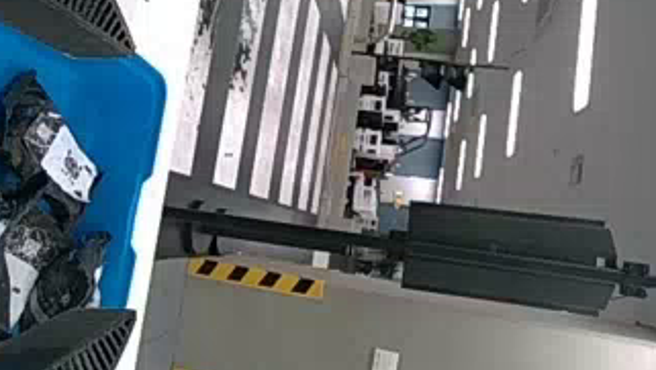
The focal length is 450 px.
Input: Next, the distance between the packets at (66, 162) and the surface at (246, 74). Measure in cm. Tell me briefly.
Output: Just about 276 cm.
Input: Next, the distance between the surface at (544, 72) and the surface at (119, 82). Measure in cm. Tell me briefly.
Output: Just about 578 cm.
Input: Next, the distance between the surface at (516, 238) and the surface at (534, 117). Measure in cm. Tell me briefly.
Output: Just about 445 cm.
